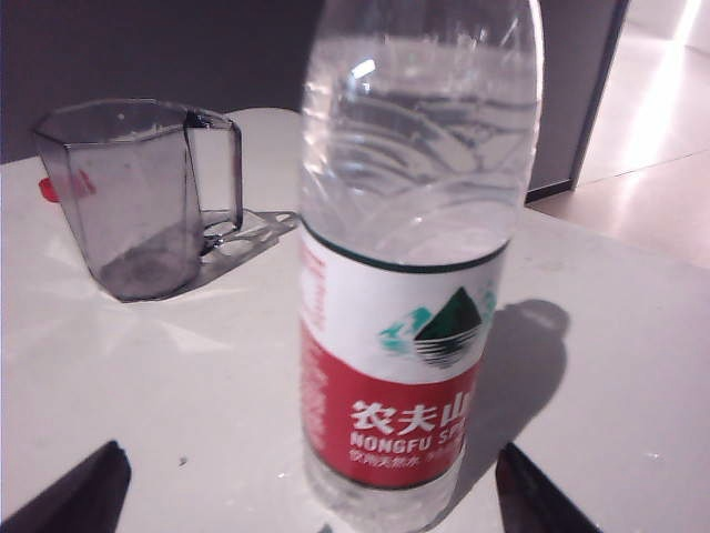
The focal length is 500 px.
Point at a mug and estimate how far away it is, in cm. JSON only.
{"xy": [133, 199], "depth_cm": 27.5}
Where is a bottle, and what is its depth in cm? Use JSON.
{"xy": [411, 278], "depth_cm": 12.8}
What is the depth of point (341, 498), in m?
0.190
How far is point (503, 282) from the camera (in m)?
0.355
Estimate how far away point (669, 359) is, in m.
0.295
